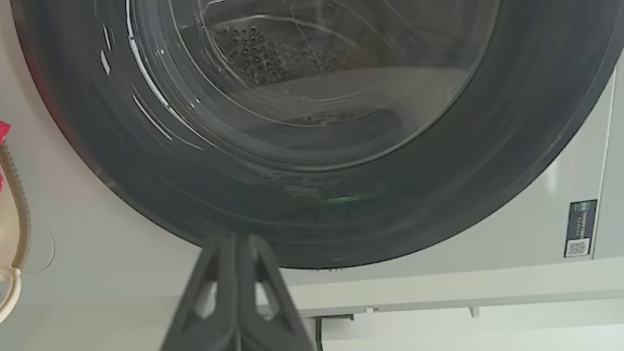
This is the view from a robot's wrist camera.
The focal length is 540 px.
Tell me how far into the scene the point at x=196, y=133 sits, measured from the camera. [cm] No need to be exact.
42 cm, roughly.
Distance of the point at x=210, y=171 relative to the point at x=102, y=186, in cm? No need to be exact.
~9 cm
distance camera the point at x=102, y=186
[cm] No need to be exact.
Estimated at 42 cm.
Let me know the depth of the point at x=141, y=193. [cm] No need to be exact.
Around 41 cm.
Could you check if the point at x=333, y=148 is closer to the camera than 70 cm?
yep
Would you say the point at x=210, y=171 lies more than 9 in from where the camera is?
yep
